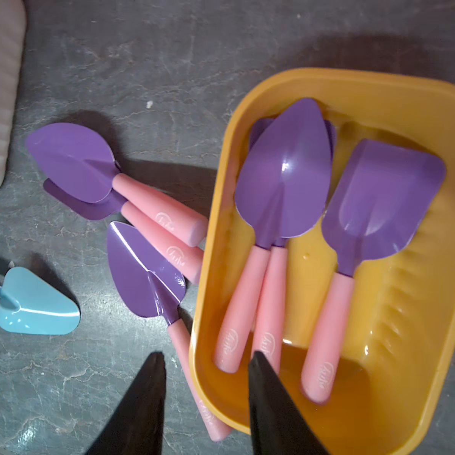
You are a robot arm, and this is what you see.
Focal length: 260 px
Prompt: If the purple-bladed shovel located at <282, 185> is towed to the right on screen, is it being pulled toward the purple shovel located at <148, 281>?
1: no
2: yes
Response: 1: no

Prompt: To put the purple shovel located at <148, 281> dead centre, is aiming the camera a bit more to the left the correct fix?
1: yes
2: no
Response: 1: yes

